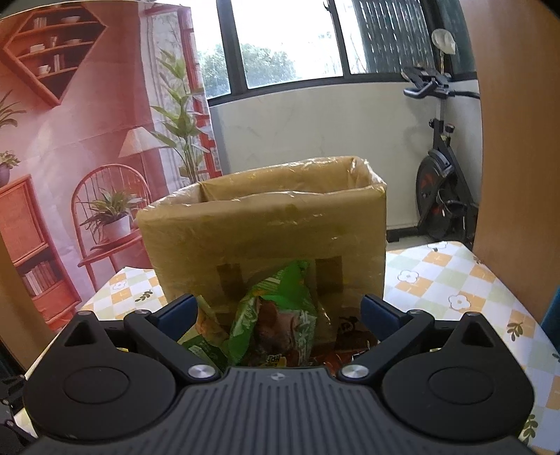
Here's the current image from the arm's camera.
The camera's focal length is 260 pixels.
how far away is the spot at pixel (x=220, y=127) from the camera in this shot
roughly 62.7 in
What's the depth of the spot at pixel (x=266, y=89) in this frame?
roughly 61.4 in
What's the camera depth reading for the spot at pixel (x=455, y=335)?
roughly 2.5 in
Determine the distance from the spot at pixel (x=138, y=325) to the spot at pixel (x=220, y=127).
roughly 67.3 in
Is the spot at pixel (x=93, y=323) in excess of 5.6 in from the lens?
nope
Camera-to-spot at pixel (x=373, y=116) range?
roughly 56.4 in
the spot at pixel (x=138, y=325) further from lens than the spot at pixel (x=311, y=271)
nope
